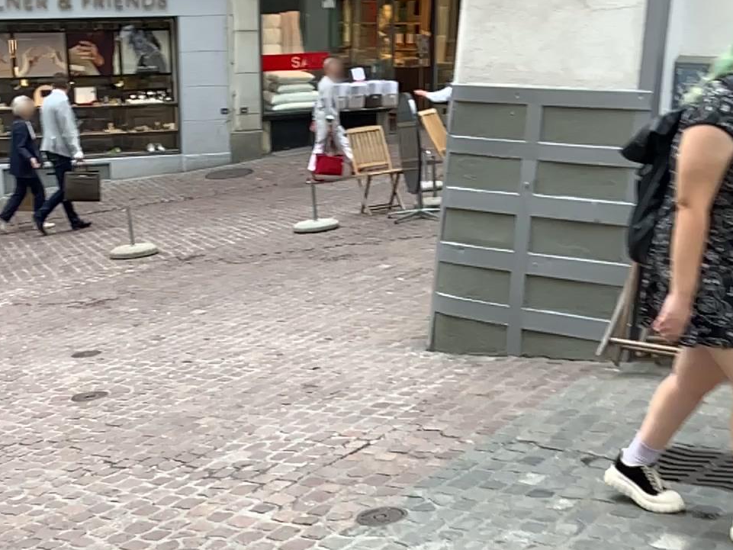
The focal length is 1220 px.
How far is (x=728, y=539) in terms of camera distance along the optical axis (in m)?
3.76

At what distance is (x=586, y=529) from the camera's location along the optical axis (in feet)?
12.9

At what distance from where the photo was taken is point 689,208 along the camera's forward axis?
3390mm

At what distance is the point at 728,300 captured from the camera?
3396mm

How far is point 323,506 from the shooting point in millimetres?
4370
